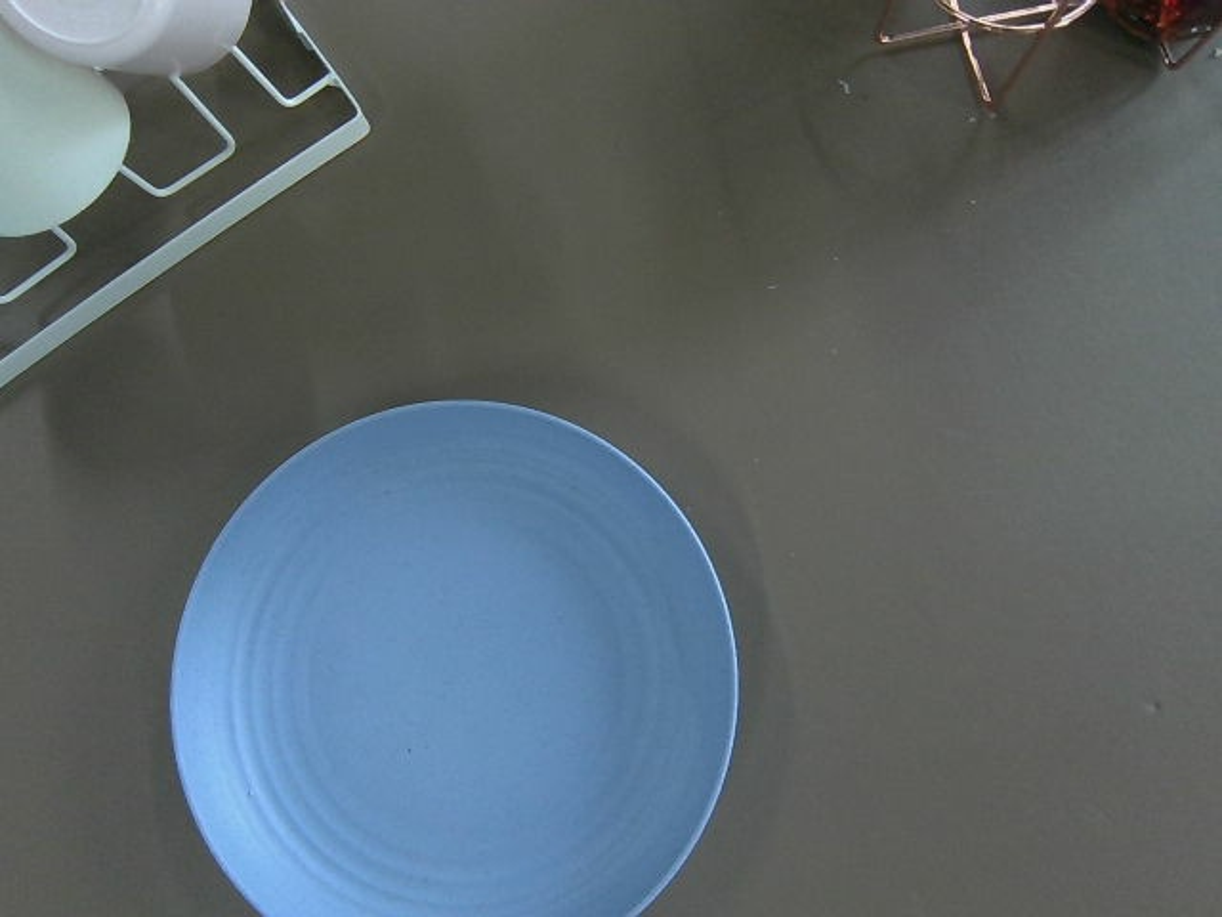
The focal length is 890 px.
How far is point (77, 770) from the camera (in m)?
0.378
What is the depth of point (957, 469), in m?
0.386
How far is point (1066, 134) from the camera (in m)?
0.413
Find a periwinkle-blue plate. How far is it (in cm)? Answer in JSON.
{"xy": [455, 688], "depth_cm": 37.4}
